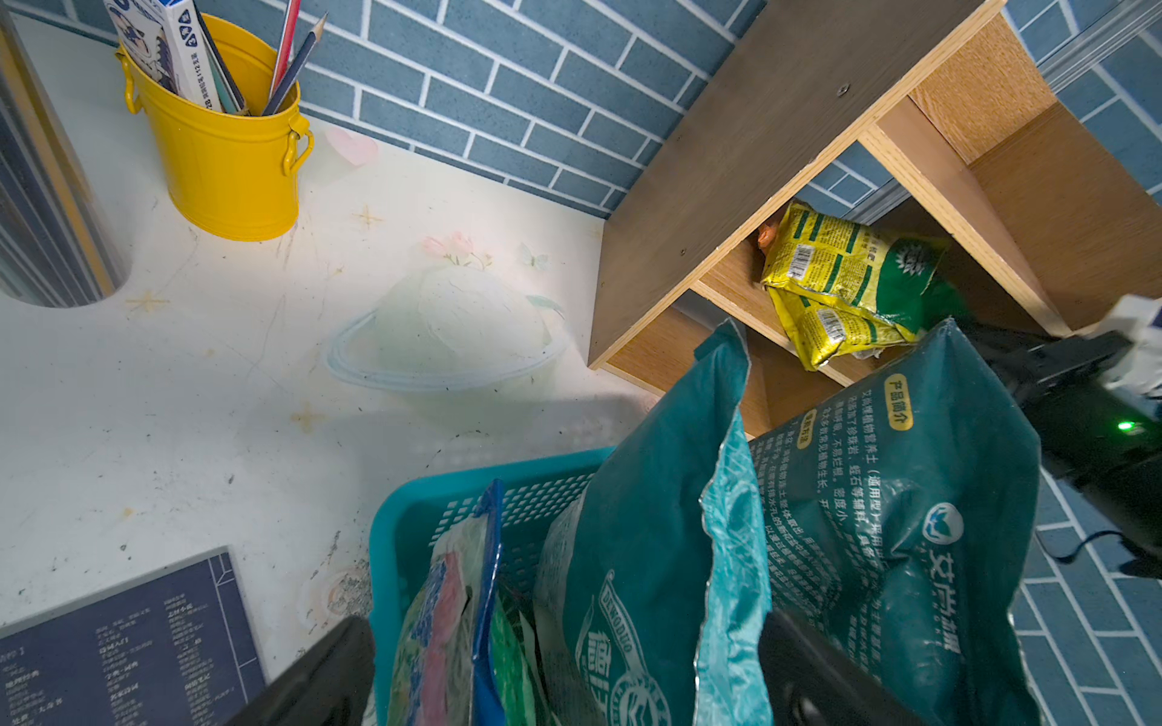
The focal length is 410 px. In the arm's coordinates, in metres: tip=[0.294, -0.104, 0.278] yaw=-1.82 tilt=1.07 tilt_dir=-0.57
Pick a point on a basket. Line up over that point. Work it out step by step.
Basket: pixel (403, 522)
Spot straight below the gripper: (384, 627)
Gap right in the image ≈ -0.013 m, ignoring height (the point only appears right of the landing spot because of the viewpoint)
Gap up in the image ≈ 0.055 m
Image right, in the arm's axes = (cos(yaw), sin(yaw)) = (cos(-1.82), sin(-1.82)) = (-0.247, -0.969)
Image up, in the arm's axes = (-sin(yaw), cos(yaw)) = (0.969, -0.247)
Move = gap right × image right + gap up × image up = -0.013 × (-0.247, -0.969) + 0.055 × (0.969, -0.247) = (0.057, -0.001) m
Goal = tip + move = (0.294, -0.104) + (0.057, -0.001) = (0.351, -0.105) m
Length of the move = √(0.057² + (-0.001)²) = 0.057 m
Lined up already (within 0.02 m)? 0.057 ≥ 0.02, so no
